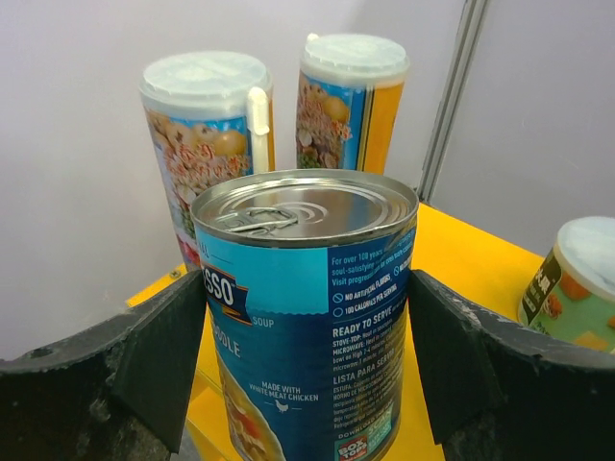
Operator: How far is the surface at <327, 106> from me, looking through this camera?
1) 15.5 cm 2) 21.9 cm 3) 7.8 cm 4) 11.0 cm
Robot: 2) 21.9 cm
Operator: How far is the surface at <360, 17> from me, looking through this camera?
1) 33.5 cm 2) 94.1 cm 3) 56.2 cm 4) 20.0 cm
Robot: 3) 56.2 cm
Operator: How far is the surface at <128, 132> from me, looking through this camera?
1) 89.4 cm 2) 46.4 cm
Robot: 2) 46.4 cm
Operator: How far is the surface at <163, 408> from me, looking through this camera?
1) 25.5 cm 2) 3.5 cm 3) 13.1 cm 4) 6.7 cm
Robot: 4) 6.7 cm
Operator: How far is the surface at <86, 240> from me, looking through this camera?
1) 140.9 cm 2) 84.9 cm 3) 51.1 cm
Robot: 3) 51.1 cm
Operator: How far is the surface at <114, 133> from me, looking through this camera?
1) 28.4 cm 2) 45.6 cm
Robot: 2) 45.6 cm
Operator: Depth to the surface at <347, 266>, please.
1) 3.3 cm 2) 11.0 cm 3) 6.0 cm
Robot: 2) 11.0 cm
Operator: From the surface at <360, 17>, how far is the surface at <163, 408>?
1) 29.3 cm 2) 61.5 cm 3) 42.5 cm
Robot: 2) 61.5 cm
